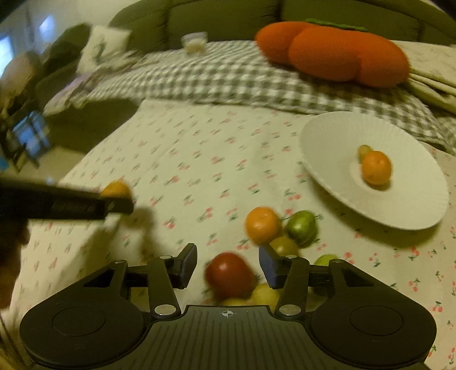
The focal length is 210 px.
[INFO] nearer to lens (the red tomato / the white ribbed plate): the red tomato
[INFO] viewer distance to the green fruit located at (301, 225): 0.18 m
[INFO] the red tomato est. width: 0.03 m
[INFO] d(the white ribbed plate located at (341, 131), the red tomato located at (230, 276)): 0.24 m
